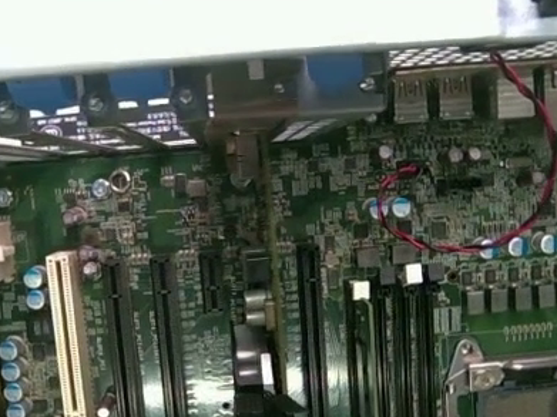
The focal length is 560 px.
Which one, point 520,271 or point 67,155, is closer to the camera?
point 67,155

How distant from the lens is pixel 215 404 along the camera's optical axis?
0.24m

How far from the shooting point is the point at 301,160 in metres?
0.24

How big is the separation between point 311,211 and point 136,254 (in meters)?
0.08

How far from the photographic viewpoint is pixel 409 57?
0.604ft

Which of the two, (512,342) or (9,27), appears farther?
(512,342)

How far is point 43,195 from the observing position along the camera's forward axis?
0.23 m

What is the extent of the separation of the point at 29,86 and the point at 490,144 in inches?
7.63

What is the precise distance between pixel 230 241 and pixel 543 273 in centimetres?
13.7

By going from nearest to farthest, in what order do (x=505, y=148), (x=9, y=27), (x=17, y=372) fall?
(x=9, y=27) → (x=17, y=372) → (x=505, y=148)

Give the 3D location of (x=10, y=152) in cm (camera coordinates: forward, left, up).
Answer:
(17.9, 8.8, 1.8)

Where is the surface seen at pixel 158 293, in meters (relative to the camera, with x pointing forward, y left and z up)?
(0.232, 0.050, -0.036)

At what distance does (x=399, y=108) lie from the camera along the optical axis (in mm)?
225

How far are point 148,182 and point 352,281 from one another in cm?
9.4

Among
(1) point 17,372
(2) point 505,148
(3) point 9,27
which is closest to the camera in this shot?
(3) point 9,27

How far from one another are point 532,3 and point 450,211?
16.2 centimetres

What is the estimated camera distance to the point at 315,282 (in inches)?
9.34

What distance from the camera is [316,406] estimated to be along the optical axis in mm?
241

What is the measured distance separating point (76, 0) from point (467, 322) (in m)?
0.22

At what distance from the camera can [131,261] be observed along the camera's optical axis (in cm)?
23.4

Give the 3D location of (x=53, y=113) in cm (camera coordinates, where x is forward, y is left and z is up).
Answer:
(11.8, 4.8, 2.1)

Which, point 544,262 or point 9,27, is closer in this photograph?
point 9,27

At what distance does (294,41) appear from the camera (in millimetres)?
87
